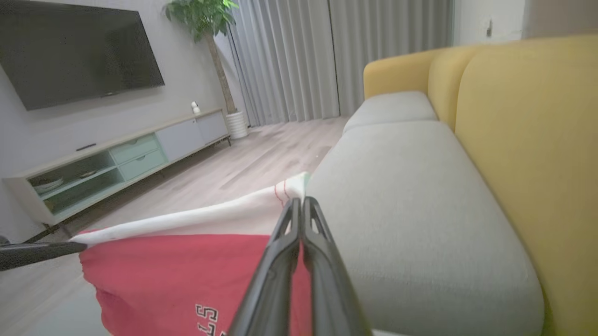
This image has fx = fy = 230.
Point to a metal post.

Not found

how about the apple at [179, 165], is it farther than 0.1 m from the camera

Not visible

